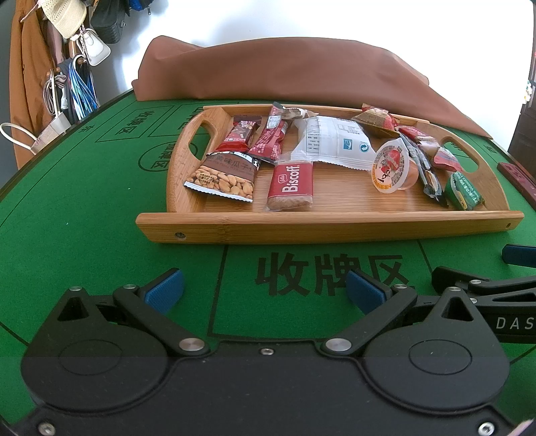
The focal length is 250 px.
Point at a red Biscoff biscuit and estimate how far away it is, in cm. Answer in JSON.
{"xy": [291, 184], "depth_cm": 20.1}
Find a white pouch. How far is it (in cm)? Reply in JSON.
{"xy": [335, 141], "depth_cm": 24.1}
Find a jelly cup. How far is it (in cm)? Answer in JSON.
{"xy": [394, 165], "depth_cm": 20.2}
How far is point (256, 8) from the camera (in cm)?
71.0
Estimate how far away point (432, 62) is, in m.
0.75
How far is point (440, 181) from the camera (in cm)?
23.7
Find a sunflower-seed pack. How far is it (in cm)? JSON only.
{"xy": [222, 174], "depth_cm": 20.7}
